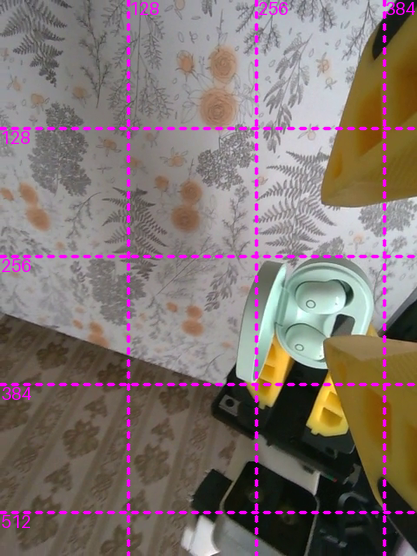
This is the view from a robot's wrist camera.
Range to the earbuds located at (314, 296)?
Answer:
5.8 inches or so.
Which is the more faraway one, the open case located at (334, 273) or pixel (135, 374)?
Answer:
Looks like pixel (135, 374).
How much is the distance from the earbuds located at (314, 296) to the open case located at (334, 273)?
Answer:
Roughly 0.5 inches in a straight line.
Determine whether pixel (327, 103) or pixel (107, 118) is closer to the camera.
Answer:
Pixel (327, 103) is closer.
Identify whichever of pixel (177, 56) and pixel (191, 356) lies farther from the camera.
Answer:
Pixel (191, 356) is farther.
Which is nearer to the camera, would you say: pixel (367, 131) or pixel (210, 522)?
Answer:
Pixel (367, 131) is closest.
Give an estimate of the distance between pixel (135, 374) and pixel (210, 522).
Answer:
My estimate is 24.0 inches.
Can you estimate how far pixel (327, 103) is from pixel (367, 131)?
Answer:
I'd say 12.4 inches.
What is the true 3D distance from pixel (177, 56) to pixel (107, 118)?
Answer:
Approximately 4.4 inches.
